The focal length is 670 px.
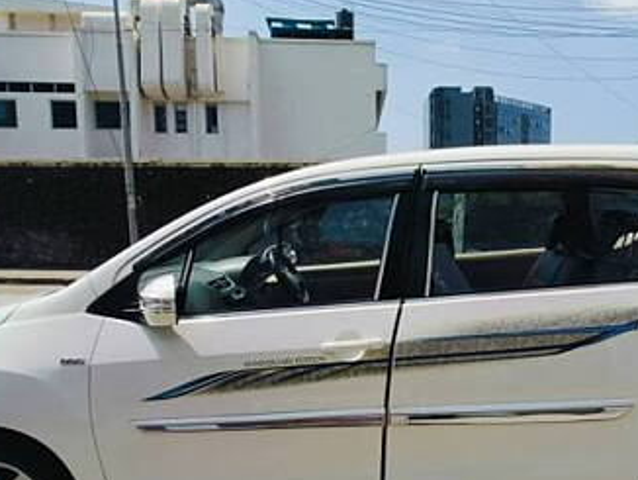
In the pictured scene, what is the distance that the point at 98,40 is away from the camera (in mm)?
27922

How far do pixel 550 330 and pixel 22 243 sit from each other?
62.2 feet

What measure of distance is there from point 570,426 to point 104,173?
18031 mm

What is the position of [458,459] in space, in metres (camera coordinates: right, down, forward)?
(0.58, 0.90, 2.68)

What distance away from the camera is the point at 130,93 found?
2747cm

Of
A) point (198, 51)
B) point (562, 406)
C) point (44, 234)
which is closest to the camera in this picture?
point (562, 406)

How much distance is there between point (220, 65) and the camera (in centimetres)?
2786

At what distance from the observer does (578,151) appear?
287cm

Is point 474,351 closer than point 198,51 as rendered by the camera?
Yes

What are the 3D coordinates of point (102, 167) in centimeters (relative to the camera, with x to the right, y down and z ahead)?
(-568, -190, 1919)

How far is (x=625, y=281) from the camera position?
2.67m

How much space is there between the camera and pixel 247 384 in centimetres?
277

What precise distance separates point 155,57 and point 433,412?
87.4 feet

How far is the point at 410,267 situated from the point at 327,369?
539mm

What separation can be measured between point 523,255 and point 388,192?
678 millimetres

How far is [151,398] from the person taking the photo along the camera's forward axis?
2.83 meters

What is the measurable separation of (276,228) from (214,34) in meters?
26.0

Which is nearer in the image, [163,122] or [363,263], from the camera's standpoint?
[363,263]

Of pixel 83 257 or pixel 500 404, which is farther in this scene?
pixel 83 257

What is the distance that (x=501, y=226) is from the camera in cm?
306

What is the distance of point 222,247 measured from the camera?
3.06m

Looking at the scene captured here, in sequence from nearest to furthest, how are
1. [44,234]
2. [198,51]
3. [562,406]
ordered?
[562,406] < [44,234] < [198,51]

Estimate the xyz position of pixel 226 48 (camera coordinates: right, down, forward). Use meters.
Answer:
(-3.56, -7.60, 28.04)
